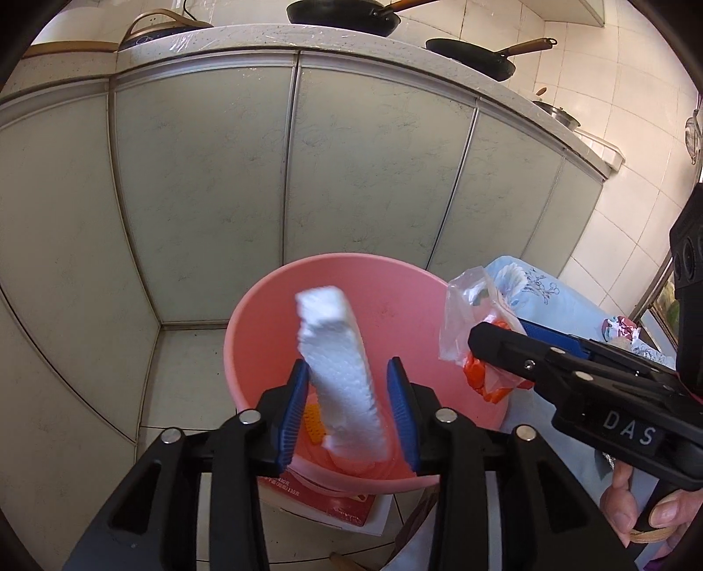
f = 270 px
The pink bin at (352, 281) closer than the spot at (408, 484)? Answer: Nope
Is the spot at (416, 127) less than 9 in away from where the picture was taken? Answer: Nope
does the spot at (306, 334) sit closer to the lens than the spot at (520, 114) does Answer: Yep
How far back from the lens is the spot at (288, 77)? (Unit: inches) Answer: About 14.1 in
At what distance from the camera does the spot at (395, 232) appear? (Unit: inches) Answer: About 25.5 in
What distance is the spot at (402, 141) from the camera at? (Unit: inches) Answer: About 19.4 in
